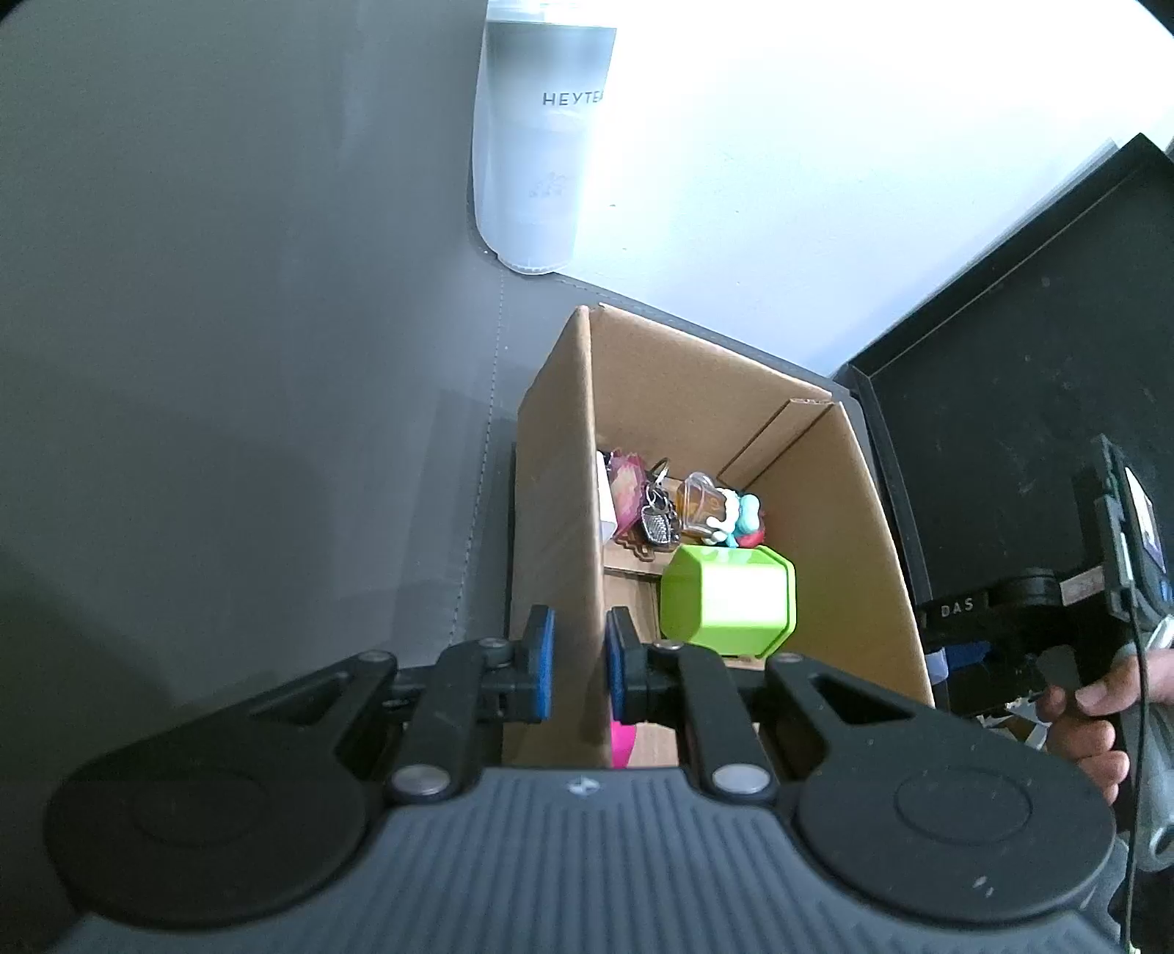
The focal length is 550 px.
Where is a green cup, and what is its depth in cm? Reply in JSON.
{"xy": [726, 599], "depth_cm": 20.4}
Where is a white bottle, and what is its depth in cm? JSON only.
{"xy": [538, 141], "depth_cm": 22.1}
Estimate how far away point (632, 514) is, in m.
0.235
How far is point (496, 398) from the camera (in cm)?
24.0
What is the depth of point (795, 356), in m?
0.419
